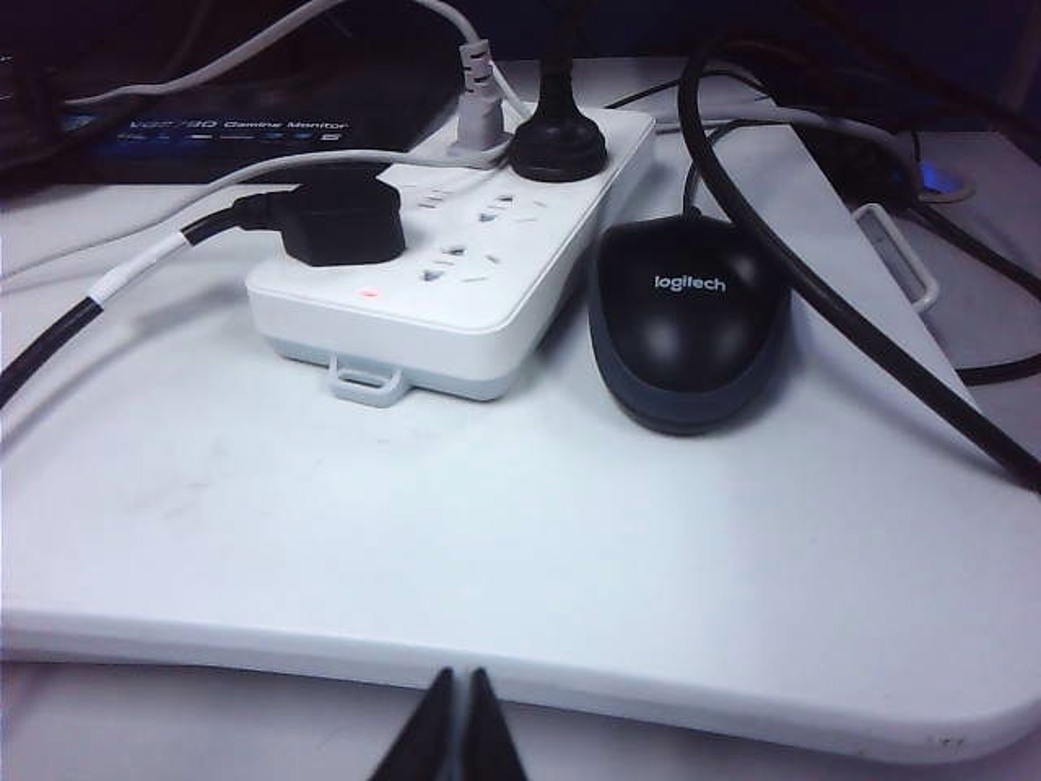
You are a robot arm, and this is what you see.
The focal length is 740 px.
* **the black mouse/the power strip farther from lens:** The power strip
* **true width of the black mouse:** 0.05 metres
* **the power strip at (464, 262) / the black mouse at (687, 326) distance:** 0.07 metres
